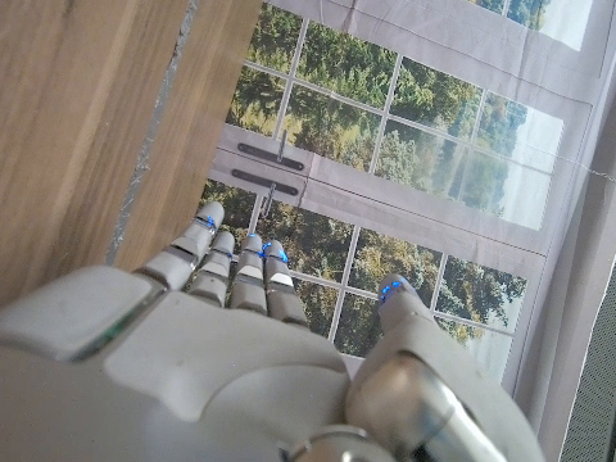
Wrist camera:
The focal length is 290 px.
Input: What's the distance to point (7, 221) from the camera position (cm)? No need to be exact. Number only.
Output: 14
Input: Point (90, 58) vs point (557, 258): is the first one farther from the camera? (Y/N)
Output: N.
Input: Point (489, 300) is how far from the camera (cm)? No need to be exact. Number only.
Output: 61
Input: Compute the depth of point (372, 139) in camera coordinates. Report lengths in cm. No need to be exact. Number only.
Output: 58
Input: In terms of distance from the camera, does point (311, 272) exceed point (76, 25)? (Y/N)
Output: Y.
